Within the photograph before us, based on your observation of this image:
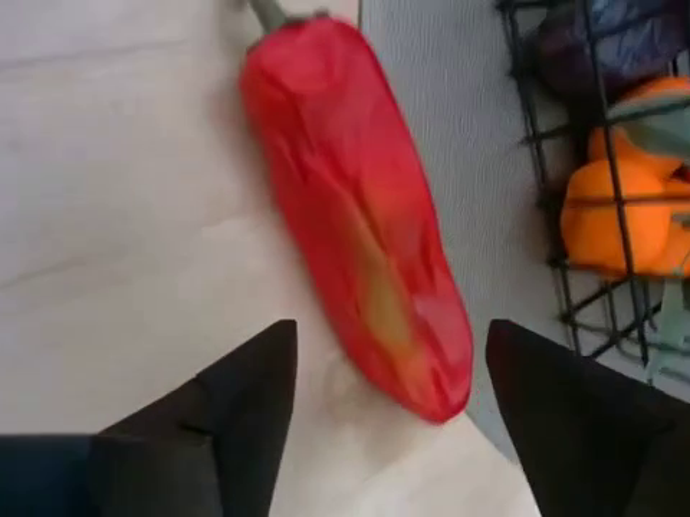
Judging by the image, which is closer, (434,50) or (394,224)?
(394,224)

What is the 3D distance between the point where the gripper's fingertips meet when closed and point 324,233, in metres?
0.039

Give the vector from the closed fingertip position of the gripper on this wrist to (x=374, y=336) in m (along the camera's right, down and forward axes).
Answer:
(-0.001, 0.004, 0.033)

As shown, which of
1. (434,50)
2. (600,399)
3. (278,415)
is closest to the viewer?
(600,399)

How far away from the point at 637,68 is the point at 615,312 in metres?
0.127

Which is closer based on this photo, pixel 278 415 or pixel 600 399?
pixel 600 399

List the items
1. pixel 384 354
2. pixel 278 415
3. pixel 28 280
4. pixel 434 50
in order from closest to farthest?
pixel 278 415, pixel 28 280, pixel 384 354, pixel 434 50

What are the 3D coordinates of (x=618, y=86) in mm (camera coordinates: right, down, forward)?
(105, -66, 178)

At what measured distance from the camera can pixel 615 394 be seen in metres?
0.068

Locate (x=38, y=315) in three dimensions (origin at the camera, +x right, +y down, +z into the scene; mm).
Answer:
(-75, 14, 113)

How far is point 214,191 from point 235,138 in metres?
0.017

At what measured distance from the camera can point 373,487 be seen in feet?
0.581

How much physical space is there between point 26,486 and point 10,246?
9.4 centimetres

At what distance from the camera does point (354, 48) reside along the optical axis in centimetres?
12.2

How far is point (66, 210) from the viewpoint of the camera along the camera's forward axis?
11.4cm

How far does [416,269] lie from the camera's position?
0.136 meters

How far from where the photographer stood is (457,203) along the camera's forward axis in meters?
0.182

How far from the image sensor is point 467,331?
148 mm

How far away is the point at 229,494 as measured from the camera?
0.062 metres

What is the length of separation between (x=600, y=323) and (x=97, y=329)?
0.751ft

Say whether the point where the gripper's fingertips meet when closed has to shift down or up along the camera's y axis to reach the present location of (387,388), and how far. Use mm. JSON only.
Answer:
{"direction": "down", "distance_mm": 22}

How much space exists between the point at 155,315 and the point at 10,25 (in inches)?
3.00

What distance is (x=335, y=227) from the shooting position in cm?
13.0

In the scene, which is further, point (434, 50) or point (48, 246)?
point (434, 50)

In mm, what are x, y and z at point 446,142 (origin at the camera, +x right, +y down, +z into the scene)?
(38, -44, 176)

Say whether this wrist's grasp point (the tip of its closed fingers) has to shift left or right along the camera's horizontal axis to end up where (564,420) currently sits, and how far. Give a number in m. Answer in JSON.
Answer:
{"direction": "right", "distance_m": 0.024}

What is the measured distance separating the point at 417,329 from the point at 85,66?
4.42 inches
